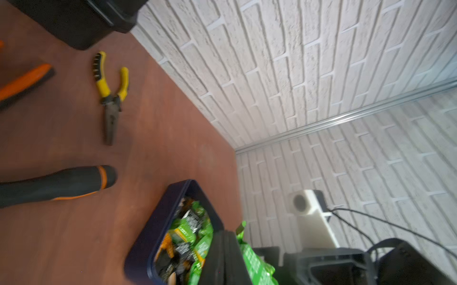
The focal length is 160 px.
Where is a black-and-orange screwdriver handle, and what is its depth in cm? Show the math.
Location: (76, 182)
Endpoints: (55, 172), (59, 199)
Span in the image = sqrt((59 - 55)^2 + (199 - 172)^2) = 27 px
True span ≈ 2.9 cm
Distance = focal length * true span / span in the image = 160 * 2.9 / 27 = 17.2 cm
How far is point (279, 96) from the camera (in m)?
0.656
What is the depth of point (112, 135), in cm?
27.3
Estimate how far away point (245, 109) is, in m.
0.704
